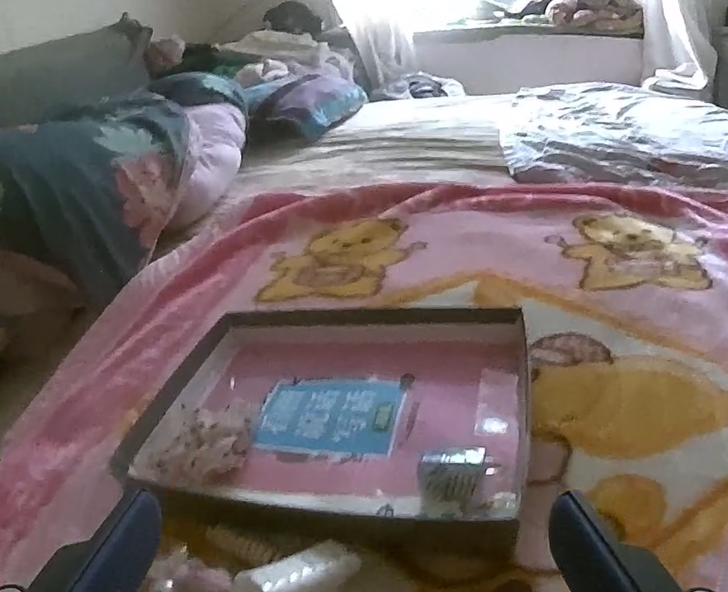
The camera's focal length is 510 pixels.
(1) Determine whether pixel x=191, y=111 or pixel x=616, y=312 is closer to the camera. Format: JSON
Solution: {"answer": "pixel x=616, y=312"}
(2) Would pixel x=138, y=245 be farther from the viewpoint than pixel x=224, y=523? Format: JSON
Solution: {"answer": true}
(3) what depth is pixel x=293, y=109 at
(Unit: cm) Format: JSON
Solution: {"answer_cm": 136.1}
